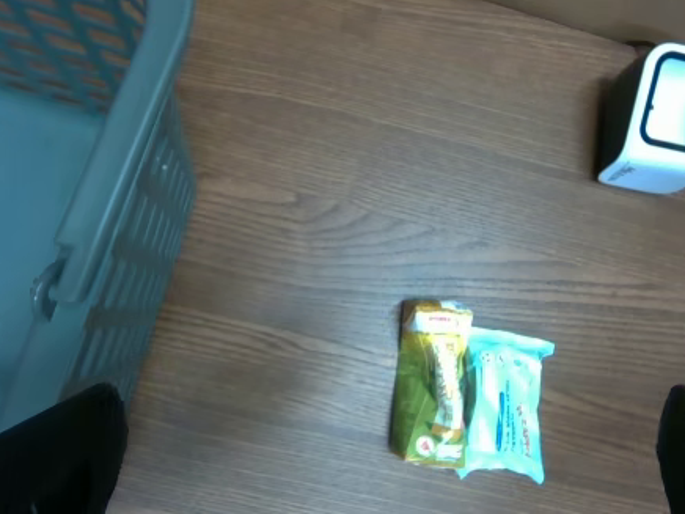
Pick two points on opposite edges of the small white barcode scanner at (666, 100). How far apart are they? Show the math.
True size ~ 13.6 cm
Edge pixels: (644, 190), (680, 45)
Size in the image = sqrt((680 - 644)**2 + (190 - 45)**2) = 149 px
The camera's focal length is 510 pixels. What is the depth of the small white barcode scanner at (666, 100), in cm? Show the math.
Depth = focal length * true size / size in the image = 510 * 13.6 / 149 = 46.6 cm
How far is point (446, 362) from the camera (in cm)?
41.7
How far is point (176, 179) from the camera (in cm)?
34.0
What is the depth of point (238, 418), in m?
0.433
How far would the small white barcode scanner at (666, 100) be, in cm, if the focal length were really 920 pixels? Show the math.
Depth = focal length * true size / size in the image = 920 * 13.6 / 149 = 84.0 cm
